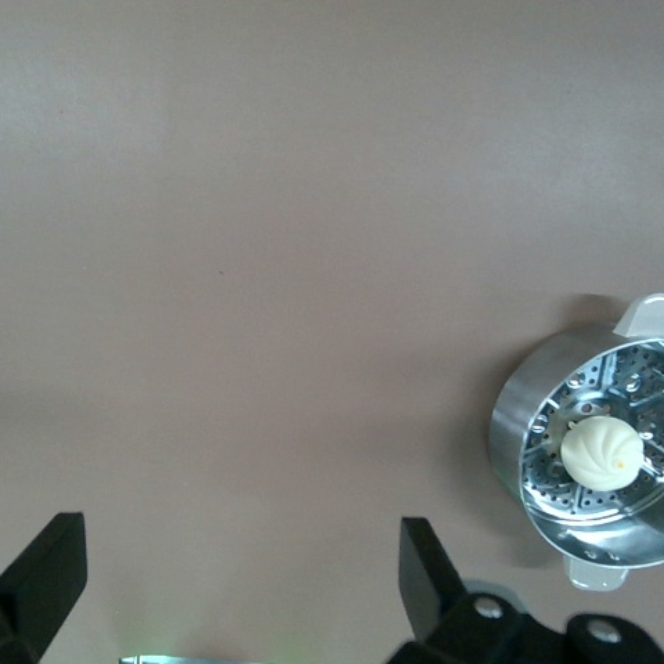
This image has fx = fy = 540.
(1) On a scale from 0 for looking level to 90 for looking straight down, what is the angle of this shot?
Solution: 75 deg
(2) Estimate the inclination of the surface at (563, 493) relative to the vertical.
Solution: 89 deg
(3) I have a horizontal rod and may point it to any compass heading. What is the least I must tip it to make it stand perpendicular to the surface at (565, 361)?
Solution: 2 deg
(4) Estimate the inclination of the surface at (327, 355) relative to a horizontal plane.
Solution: 0 deg
